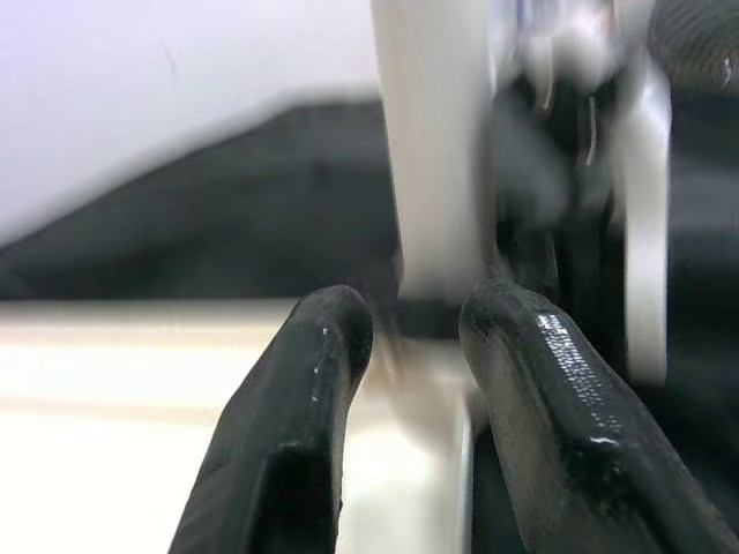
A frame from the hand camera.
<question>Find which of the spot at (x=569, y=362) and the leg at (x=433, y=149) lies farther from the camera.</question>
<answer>the leg at (x=433, y=149)</answer>
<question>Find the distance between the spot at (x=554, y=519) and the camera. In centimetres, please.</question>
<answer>roughly 6.1 centimetres</answer>
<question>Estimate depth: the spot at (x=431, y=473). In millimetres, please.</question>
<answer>roughly 163 millimetres</answer>
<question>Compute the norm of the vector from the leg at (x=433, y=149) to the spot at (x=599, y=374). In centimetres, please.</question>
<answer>roughly 10.1 centimetres</answer>
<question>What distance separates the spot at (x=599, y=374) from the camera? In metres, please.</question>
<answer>roughly 0.063 metres</answer>
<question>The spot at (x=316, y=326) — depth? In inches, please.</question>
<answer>roughly 2.9 inches</answer>
